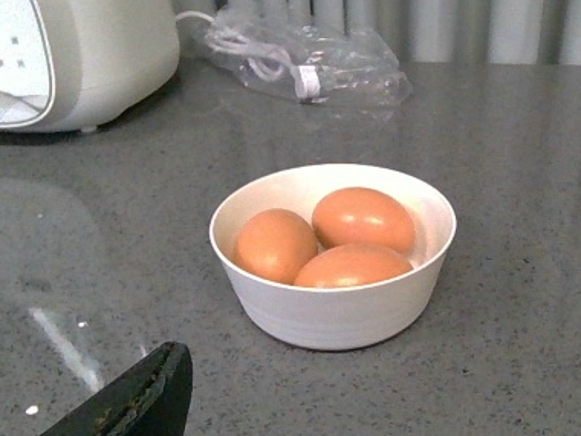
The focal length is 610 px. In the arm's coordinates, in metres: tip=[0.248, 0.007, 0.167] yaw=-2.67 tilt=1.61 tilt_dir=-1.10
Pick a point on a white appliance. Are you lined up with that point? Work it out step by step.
White appliance: at (32, 13)
Going straight down, the gripper lands: below the picture
Error right in the picture ≈ -0.247 m
Error up in the picture ≈ 0.361 m
Picture right, in the arm's axes = (cos(yaw), sin(yaw)) = (cos(-2.67), sin(-2.67)) = (-0.891, -0.454)
Picture up, in the arm's axes = (-sin(yaw), cos(yaw)) = (0.454, -0.891)
Move = error right × picture right + error up × picture up = -0.247 × (-0.891, -0.454) + 0.361 × (0.454, -0.891) = (0.384, -0.210) m
Goal = tip + move = (0.248, 0.007) + (0.384, -0.210) = (0.632, -0.203) m
Distance to move = √(0.384² + (-0.210)²) = 0.438 m
Lined up (within 0.02 m)? 0.438 ≥ 0.02, so no
